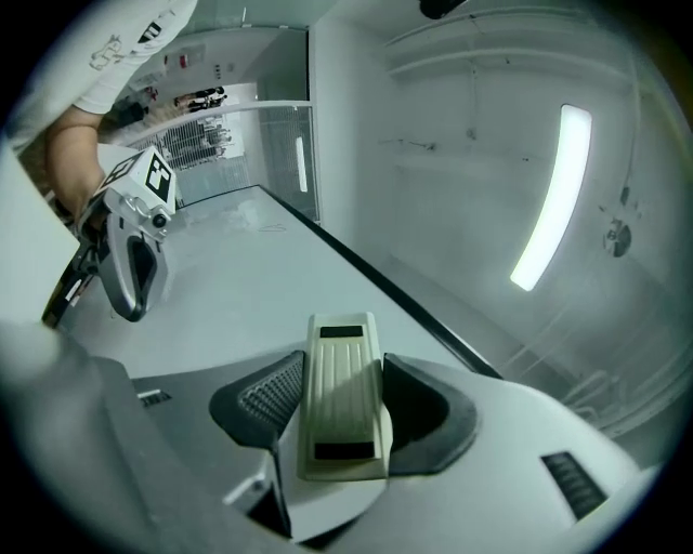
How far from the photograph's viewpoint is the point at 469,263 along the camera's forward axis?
1.771 m

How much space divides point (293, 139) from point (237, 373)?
1930mm

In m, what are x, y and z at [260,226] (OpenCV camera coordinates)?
(-0.200, -0.110, 0.343)

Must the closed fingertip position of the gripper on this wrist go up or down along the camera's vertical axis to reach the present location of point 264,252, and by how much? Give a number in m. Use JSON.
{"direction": "up", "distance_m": 0.090}

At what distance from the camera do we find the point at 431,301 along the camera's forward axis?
2.196 m

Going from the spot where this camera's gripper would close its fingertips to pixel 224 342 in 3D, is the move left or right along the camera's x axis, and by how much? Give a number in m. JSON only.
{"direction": "left", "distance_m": 0.118}

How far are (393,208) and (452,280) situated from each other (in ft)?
4.582

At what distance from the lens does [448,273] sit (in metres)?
2.080

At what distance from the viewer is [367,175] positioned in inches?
76.76

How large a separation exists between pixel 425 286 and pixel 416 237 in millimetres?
757

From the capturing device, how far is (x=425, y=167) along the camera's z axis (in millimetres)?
1716

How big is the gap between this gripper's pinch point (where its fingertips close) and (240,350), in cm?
10.1

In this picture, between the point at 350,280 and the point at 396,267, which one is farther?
the point at 396,267

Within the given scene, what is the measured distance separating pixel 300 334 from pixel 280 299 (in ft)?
0.182

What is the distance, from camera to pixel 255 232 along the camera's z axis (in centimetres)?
32.4

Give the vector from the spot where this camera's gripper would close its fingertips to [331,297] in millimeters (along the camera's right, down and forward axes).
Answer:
(-11, -28, 78)

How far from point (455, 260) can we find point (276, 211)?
2208 millimetres

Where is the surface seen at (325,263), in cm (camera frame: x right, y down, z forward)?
(-3.2, -1.6, 23.1)

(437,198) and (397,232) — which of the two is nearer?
(437,198)

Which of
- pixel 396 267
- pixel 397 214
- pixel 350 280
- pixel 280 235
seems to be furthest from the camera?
pixel 396 267

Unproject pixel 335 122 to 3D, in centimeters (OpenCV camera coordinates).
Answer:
(-13.8, -168.6, 142.9)

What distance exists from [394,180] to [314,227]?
2367 millimetres

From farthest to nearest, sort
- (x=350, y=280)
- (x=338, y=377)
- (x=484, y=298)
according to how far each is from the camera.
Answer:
(x=484, y=298) → (x=350, y=280) → (x=338, y=377)

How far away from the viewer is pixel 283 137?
1.269m

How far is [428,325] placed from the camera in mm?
152

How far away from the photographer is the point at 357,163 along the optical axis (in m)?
1.813
